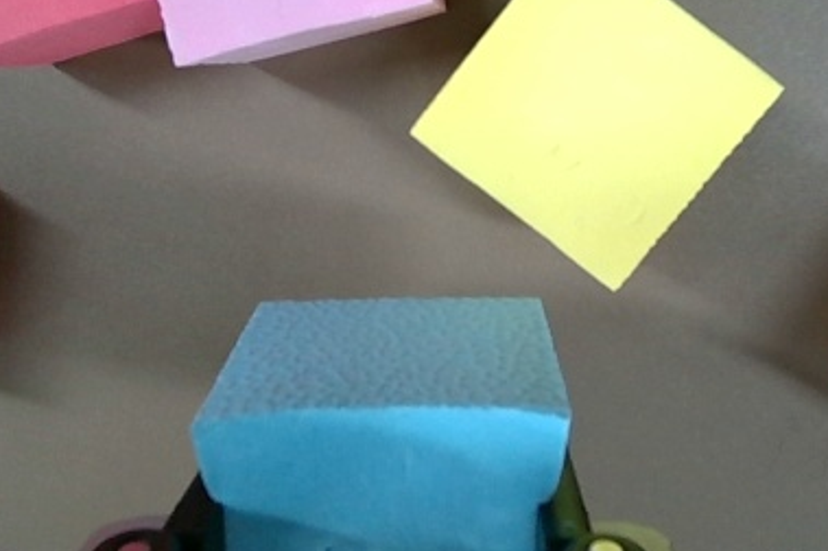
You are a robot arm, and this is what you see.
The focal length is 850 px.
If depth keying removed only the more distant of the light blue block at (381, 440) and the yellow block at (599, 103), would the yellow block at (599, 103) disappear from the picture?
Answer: yes
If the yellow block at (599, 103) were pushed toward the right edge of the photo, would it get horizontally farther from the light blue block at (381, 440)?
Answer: yes
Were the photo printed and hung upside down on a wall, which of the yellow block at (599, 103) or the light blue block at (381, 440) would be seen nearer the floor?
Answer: the yellow block
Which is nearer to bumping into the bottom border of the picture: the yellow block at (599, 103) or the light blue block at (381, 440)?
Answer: the light blue block
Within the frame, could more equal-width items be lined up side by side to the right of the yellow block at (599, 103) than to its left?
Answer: no
